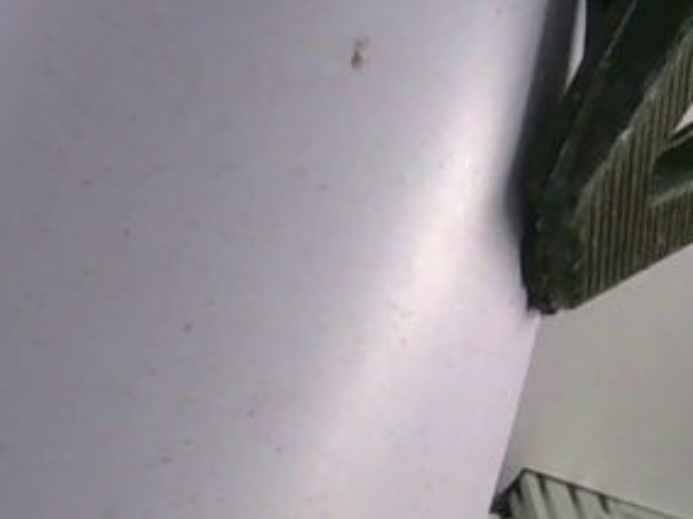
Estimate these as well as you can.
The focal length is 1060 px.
* **point (274, 469) or point (657, 86) farther away:** Point (657, 86)
* **point (298, 327) camera range:** 0.085m
* **3D dist point (298, 327) to point (513, 327):** 0.027m
* **point (469, 291) depth:** 0.097m
